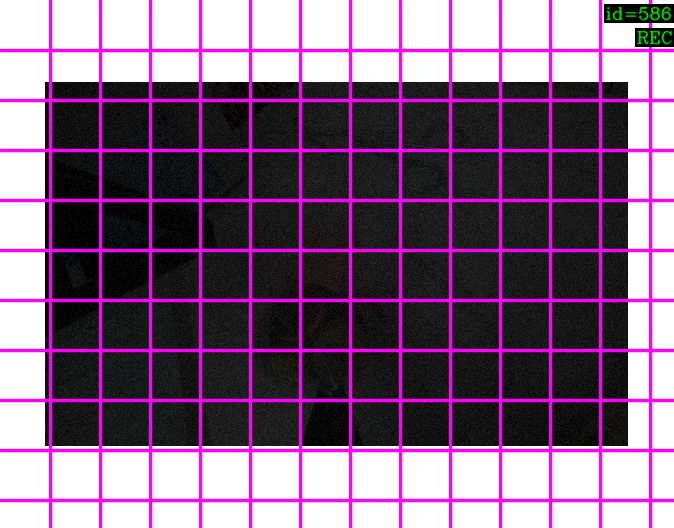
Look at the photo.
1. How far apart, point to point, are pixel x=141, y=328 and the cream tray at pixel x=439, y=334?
Around 289 mm.
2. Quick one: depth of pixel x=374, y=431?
Around 130 mm.
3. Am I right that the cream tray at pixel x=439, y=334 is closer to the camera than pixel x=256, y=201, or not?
Yes.
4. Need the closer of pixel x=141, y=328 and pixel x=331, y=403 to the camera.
Pixel x=331, y=403.
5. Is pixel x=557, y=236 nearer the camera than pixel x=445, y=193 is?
Yes.
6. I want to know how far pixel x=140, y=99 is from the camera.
Around 193 mm.
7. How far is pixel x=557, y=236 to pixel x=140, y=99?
Around 384 mm.
